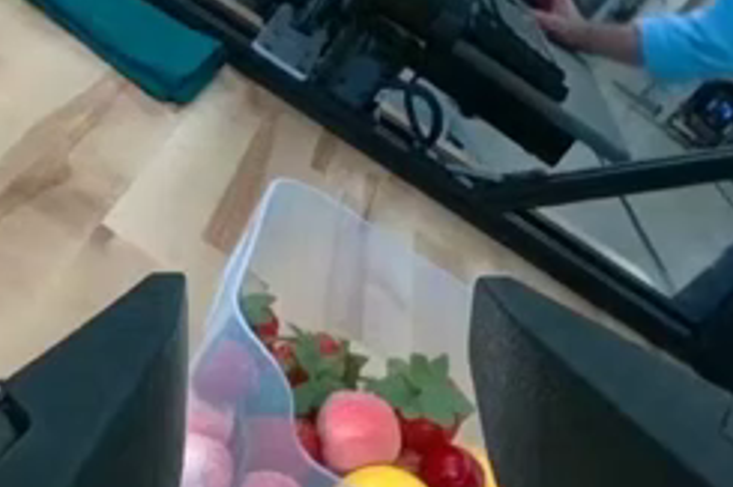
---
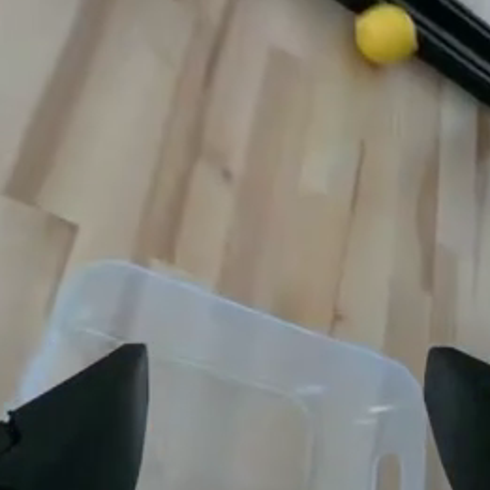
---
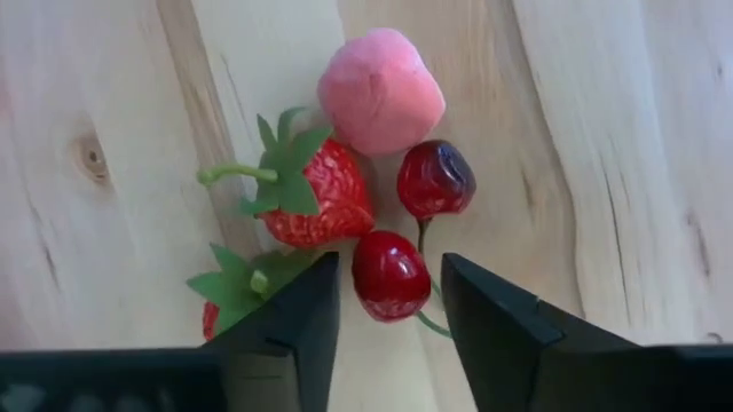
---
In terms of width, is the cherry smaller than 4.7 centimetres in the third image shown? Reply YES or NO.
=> YES
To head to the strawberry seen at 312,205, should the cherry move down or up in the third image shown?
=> Up
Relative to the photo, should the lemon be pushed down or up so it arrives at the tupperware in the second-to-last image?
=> Down
